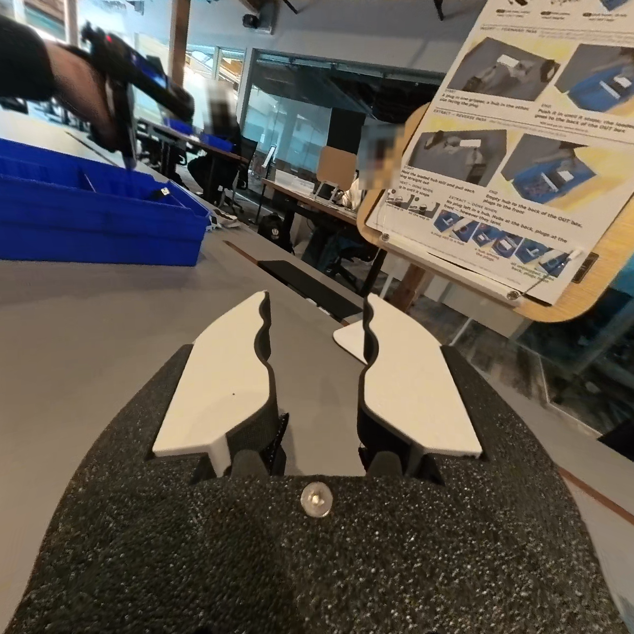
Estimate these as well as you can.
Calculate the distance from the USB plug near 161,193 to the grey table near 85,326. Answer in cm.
38.1 centimeters.
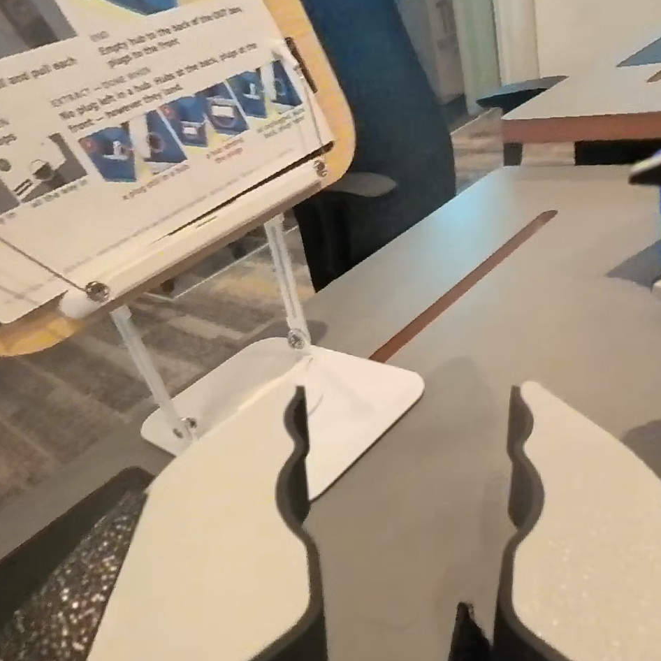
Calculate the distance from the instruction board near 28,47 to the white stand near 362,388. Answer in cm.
29.5 centimeters.
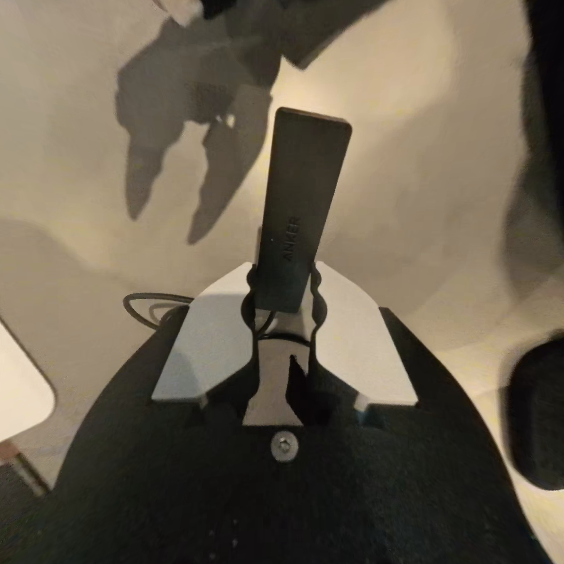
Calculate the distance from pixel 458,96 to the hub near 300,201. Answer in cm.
20.9 centimeters.
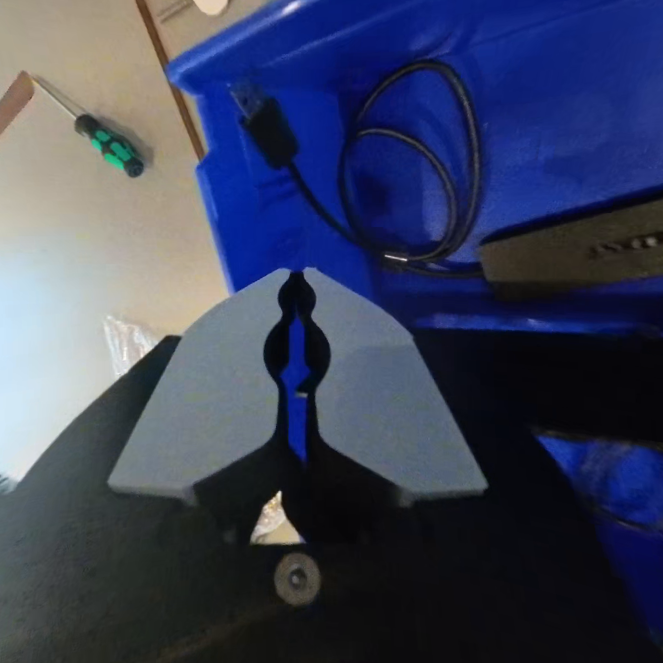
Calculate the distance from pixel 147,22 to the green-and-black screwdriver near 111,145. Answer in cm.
8.6 centimeters.
